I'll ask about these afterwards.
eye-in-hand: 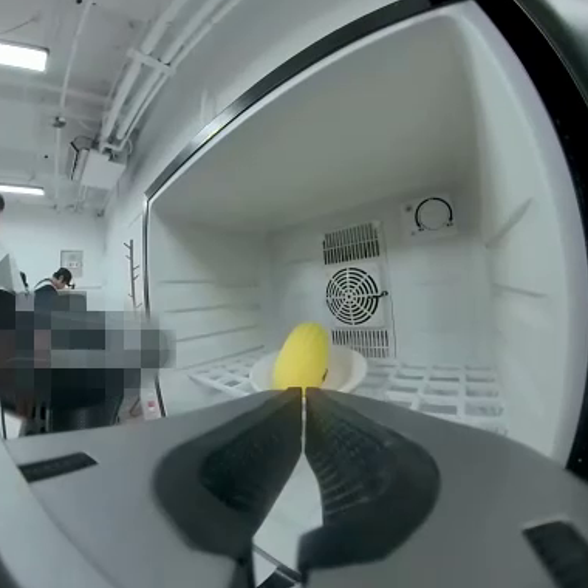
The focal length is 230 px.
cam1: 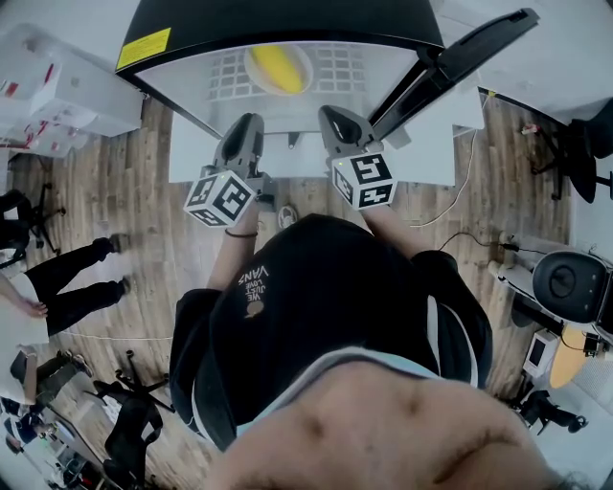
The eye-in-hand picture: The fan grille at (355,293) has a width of 0.080 m.
